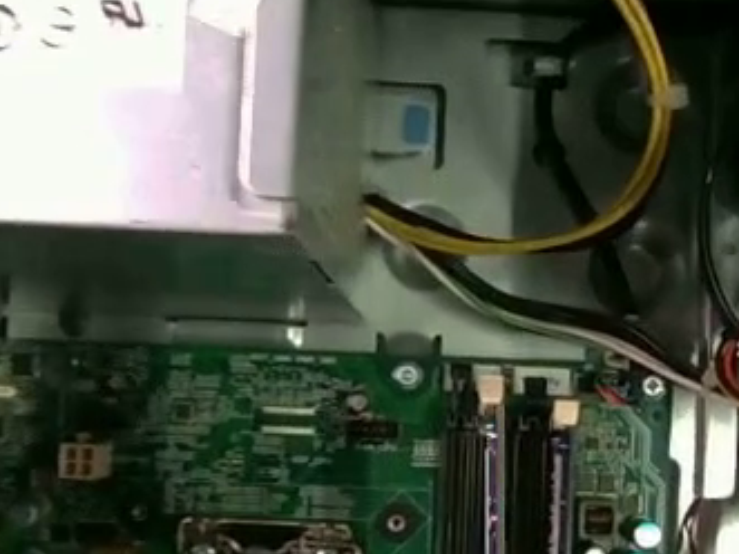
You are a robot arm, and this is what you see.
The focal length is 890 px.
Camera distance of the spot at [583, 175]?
That's 10.8 in.
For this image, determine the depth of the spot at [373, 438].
The camera is 10.1 in from the spot at [373, 438].
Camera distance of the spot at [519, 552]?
It's roughly 9.6 in from the lens.
